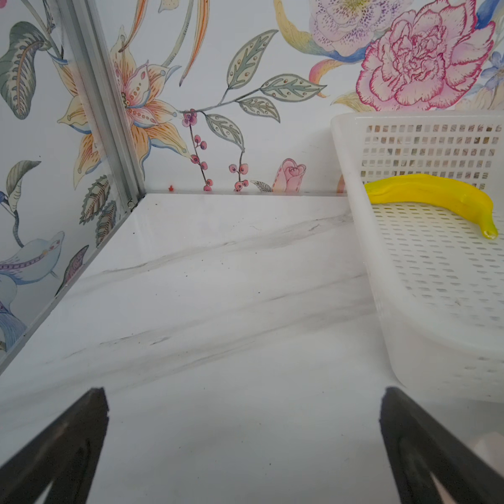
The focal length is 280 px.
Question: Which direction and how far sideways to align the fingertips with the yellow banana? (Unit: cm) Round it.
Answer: Right by 24 centimetres.

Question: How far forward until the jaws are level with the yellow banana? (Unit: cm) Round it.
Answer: 29 centimetres.

